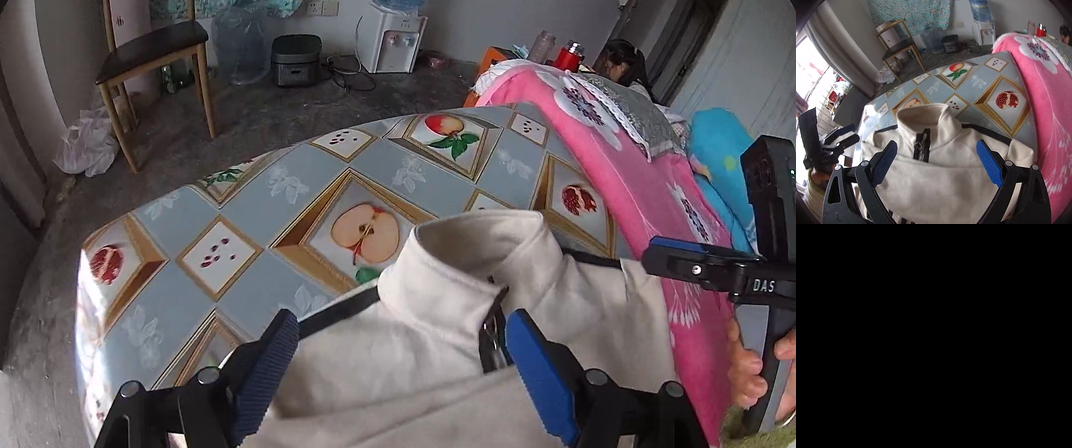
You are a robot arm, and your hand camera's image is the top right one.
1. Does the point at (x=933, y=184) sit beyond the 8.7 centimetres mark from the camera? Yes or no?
yes
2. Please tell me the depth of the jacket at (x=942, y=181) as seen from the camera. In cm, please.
Around 17.2 centimetres.
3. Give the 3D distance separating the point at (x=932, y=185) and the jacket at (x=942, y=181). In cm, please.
approx 2.4 centimetres
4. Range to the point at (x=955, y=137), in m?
About 0.212 metres.
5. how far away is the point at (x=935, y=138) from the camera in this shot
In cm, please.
The point at (x=935, y=138) sits about 22.5 centimetres away.
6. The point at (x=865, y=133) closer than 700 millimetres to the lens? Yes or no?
yes
